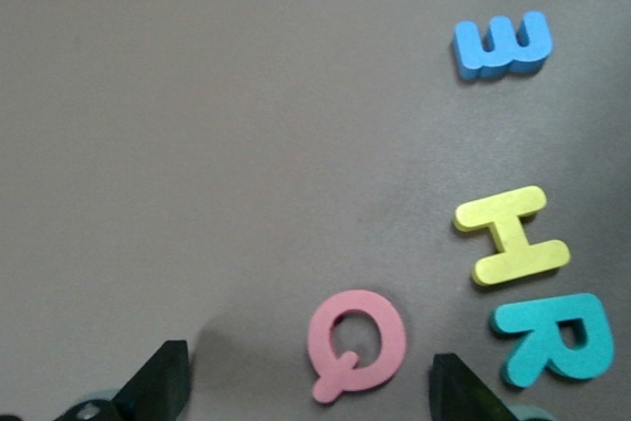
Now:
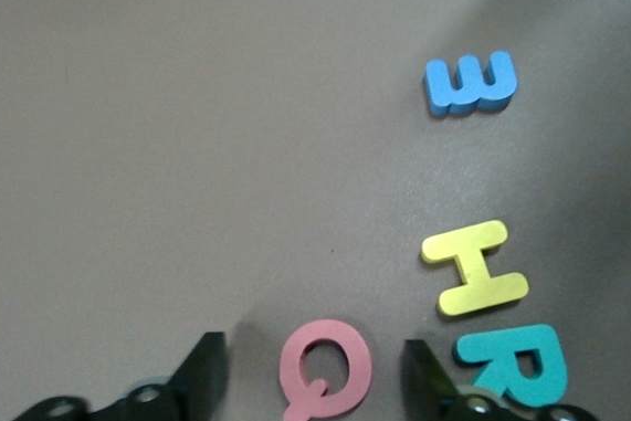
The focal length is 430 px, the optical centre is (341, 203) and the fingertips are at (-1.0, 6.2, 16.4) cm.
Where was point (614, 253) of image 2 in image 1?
out of view
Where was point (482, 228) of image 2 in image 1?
[519, 194]
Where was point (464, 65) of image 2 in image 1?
[496, 26]
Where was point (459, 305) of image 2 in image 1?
[495, 274]
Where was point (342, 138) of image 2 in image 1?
[367, 105]
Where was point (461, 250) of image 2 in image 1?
[497, 217]
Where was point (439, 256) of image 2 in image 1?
[474, 224]
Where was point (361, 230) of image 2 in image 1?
[390, 198]
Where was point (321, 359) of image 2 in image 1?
[352, 330]
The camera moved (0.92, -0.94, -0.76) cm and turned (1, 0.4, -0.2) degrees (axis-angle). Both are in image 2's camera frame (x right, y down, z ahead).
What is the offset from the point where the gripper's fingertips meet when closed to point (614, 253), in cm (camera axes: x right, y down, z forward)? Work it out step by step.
Same point in image 1: out of view, so can't triangulate
Estimated depth ≈ 15.5 cm
Right of the camera ≈ 10.0 cm
Down from the camera ≈ 1.8 cm
From the fingertips = (right, down, depth) - fingertips = (10.0, 1.8, 15.5) - (-1.0, 6.2, 16.4) = (11.0, -4.4, -0.9) cm
Between the fingers? no
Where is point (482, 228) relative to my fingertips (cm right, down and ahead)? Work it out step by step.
Same point in image 1: (519, 194)
Lens distortion: small
Without the rotation = (519, 194) rotated by (-1, -0.4, 0.2) degrees = (515, 202)
Disparity in x = 515 - 482 = 33 px
Pixels from centre = 515 - 341 = 174 px
Depth = (focal length · move right - pixels from centre · move ahead) / disparity = (430 · 0.92 - 174 · (-0.76)) / 33 = (395.6 - (-132.24)) / 33 = 527.84 / 33 = 16.0 cm
Right of the camera = (x - centre x) · depth / focal length = (482 - 341) · 16.0 / 430 = 5.2 cm
Down from the camera = (y - centre y) · depth / focal length = (228 - 203) · 16.0 / 430 = 0.9 cm
From the fingertips = (right, down, depth) - fingertips = (5.2, 0.9, 16.0) - (-1.0, 6.2, 16.4) = (6.2, -5.3, -0.4) cm
Between the fingers? no
